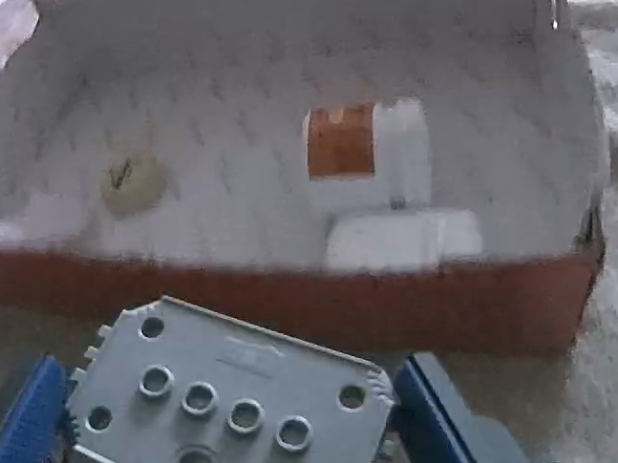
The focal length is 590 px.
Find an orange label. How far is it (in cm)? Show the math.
Position in the image: (341, 136)
Opposite edges: (306, 142), (373, 141)
Size in pixels = sqrt((373 - 306)^2 + (142 - 141)^2) = 67 px
Real size ≈ 2.3 cm
Depth = focal length * real size / size in pixels = 590 * 2.3 / 67 = 20.3 cm
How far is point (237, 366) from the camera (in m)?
0.12
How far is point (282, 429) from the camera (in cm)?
10.4
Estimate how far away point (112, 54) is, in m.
0.34
